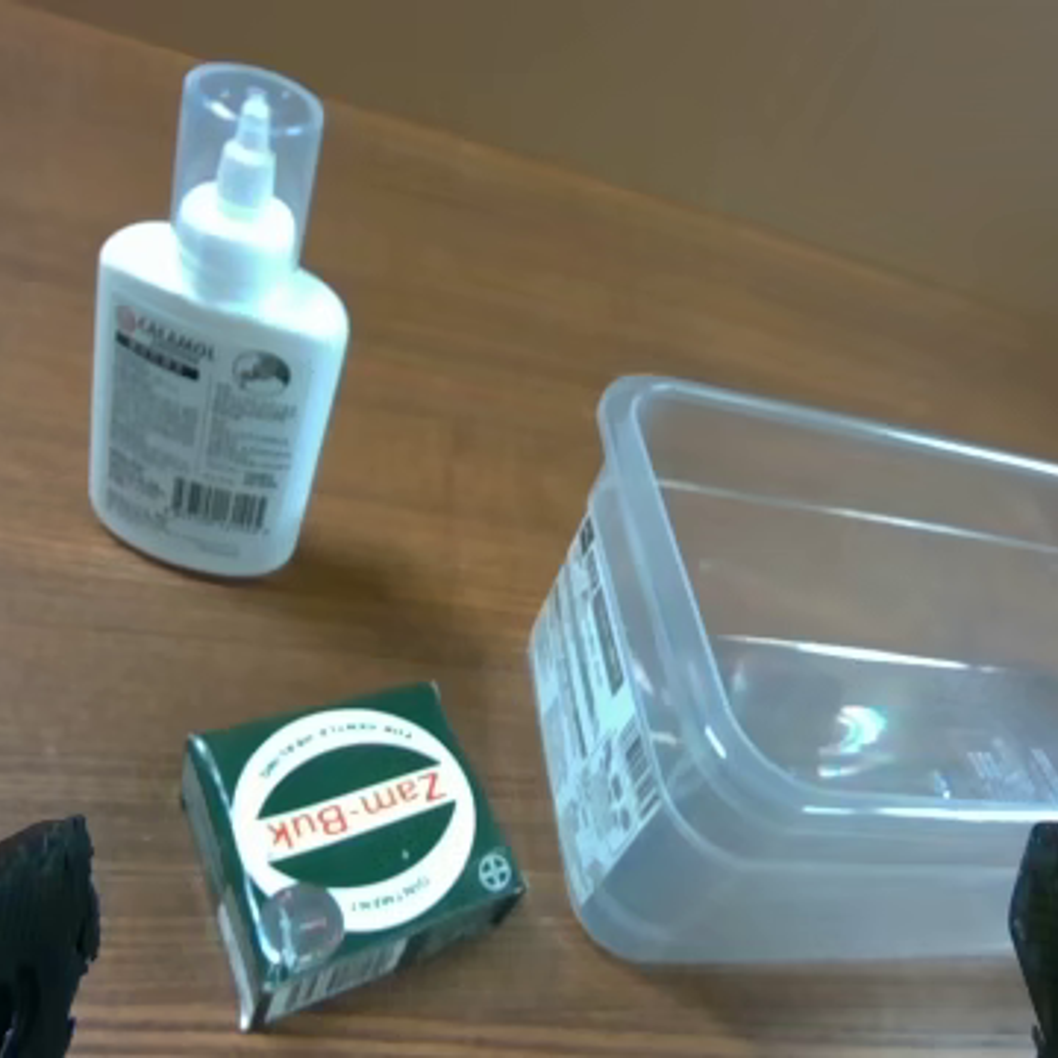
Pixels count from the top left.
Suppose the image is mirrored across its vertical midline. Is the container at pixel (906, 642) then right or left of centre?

Left

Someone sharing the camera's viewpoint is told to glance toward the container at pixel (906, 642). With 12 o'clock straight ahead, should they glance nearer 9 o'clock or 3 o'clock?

3 o'clock

